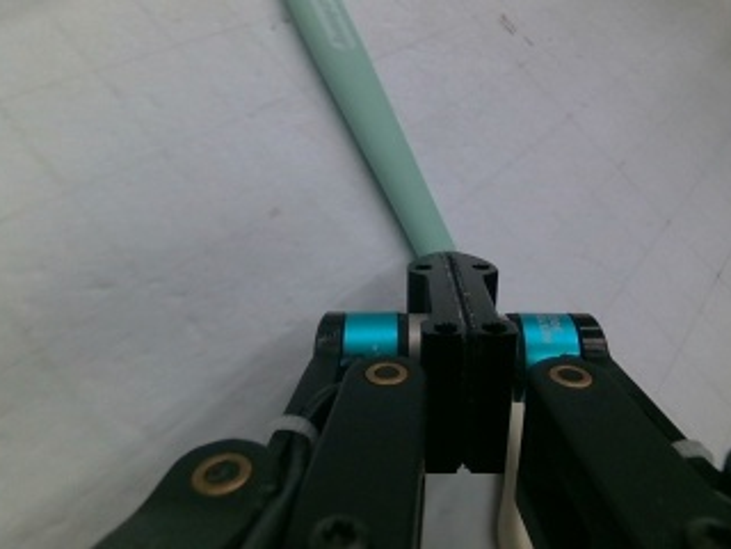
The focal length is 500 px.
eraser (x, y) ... not in the image
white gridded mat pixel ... (122, 229)
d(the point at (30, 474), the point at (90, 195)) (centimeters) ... 5
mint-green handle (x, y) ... (373, 124)
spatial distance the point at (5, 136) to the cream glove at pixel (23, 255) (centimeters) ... not in frame
